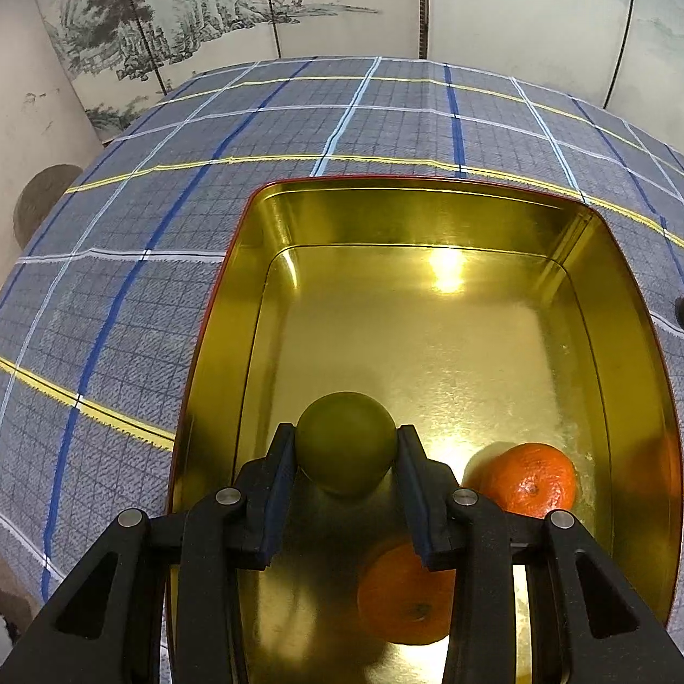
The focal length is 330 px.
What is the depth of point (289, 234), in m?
0.17
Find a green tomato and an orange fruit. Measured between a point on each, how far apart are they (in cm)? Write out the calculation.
Green tomato: pixel (344, 435), depth ~ 10.1 cm
Orange fruit: pixel (531, 479), depth ~ 9.4 cm
Gap across the image ~ 6.6 cm
Depth gap = 10.1 - 9.4 = 0.7 cm
Straight-line distance = sqrt(gap across the image**2 + depth gap**2) = sqrt(6.6**2 + 0.7**2) = 6.6 cm
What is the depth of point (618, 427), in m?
0.11
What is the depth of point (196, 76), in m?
0.42
